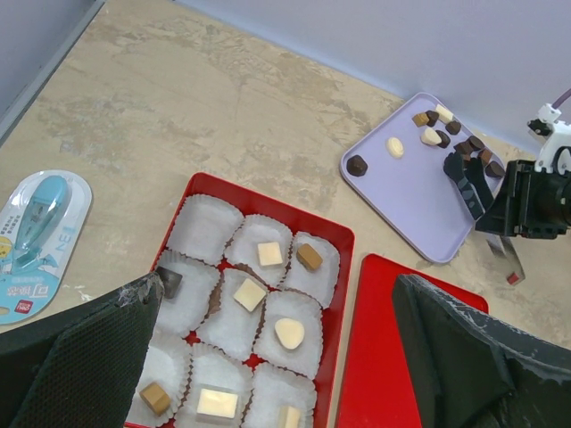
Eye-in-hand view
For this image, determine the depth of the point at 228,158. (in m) 0.515 metres
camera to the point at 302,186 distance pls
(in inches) 21.0 inches
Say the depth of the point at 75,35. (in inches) 20.9 inches
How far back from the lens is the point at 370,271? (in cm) 50.1 centimetres
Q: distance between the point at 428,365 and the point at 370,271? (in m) 0.392 metres
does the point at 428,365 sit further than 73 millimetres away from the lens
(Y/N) Y
